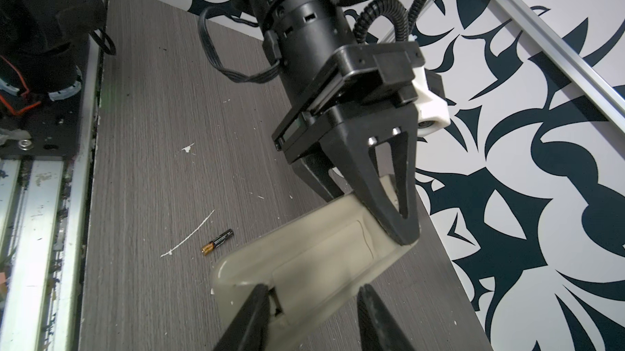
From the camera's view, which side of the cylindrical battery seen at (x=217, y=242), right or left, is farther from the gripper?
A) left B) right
A
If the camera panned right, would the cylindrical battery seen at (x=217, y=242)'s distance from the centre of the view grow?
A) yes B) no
A
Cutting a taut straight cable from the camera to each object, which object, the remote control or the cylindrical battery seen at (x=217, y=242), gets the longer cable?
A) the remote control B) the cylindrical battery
B
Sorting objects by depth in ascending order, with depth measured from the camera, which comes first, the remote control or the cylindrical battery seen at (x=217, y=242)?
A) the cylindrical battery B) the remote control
B
